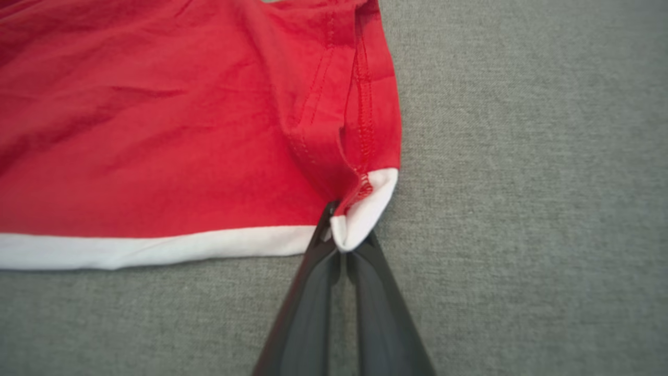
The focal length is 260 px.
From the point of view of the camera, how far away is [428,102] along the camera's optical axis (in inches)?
4.48

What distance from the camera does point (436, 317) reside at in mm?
81

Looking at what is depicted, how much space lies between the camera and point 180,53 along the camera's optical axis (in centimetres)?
13.3

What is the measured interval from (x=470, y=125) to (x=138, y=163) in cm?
14.2

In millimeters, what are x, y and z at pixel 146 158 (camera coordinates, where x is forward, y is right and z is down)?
(108, -80, -12)

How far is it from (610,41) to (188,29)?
234 millimetres

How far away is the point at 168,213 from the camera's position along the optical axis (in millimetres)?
100

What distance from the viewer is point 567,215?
3.56 inches

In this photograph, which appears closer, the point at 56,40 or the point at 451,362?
the point at 451,362

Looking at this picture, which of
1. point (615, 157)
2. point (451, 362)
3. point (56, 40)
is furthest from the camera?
point (56, 40)

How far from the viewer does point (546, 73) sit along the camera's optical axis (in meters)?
0.119

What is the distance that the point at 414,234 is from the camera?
3.60 inches

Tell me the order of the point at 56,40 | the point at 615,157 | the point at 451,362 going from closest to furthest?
the point at 451,362 → the point at 615,157 → the point at 56,40

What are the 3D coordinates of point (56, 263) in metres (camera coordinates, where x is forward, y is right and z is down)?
(0.095, -0.109, 0.031)

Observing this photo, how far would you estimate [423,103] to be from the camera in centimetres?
11.4

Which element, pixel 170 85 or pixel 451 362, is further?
pixel 170 85

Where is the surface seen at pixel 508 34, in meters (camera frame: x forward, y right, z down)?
(0.133, 0.093, -0.080)

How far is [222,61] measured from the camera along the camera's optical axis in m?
0.130

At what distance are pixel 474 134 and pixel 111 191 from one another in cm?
15.2

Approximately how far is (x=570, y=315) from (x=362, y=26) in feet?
0.493

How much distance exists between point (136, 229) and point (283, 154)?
0.064 metres

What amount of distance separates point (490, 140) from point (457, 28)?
0.074 meters
